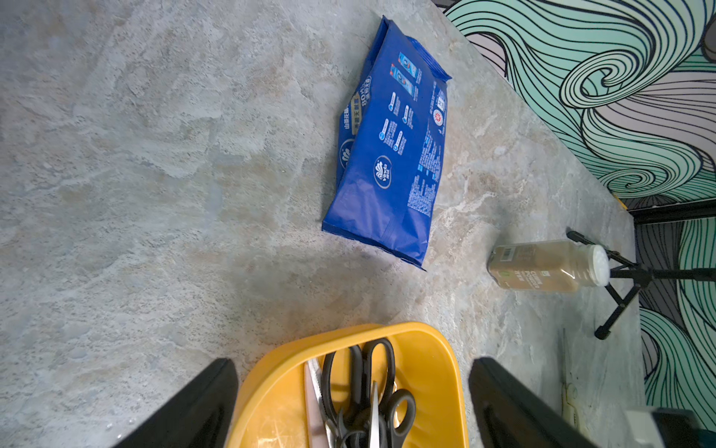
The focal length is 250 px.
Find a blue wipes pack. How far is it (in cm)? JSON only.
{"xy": [391, 129], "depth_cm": 22.8}
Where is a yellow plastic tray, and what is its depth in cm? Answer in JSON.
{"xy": [269, 413], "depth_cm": 18.2}
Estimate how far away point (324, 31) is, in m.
0.25
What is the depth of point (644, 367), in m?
0.59
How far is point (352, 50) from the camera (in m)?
0.27
